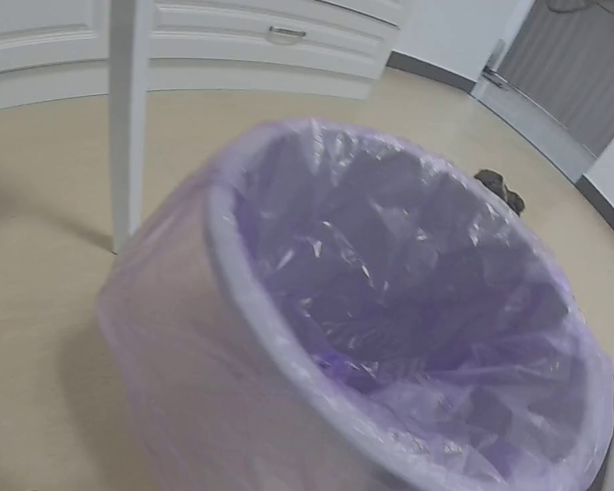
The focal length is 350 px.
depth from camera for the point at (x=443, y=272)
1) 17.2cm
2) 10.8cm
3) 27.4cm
3
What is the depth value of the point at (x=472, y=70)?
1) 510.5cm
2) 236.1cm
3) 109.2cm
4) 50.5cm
2
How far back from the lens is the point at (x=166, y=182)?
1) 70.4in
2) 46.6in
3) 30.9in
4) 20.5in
4
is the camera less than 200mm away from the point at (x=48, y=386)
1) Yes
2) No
2
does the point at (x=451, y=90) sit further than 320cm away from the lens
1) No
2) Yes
1
